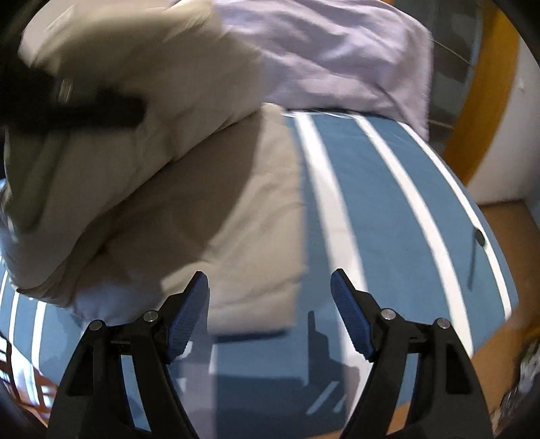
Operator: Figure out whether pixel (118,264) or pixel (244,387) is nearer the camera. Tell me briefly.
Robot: Pretty sure it's pixel (244,387).
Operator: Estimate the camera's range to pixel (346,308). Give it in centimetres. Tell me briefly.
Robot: The camera is 8.6 cm from pixel (346,308).
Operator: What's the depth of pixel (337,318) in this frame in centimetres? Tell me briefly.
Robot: Looks like 15.1 cm.
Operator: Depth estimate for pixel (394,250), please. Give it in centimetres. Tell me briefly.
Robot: I'd estimate 18.8 cm.
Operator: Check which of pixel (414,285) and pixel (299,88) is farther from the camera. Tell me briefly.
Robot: That would be pixel (299,88).
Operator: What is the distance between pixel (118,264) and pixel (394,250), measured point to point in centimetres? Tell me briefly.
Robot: About 26.4 cm apart.
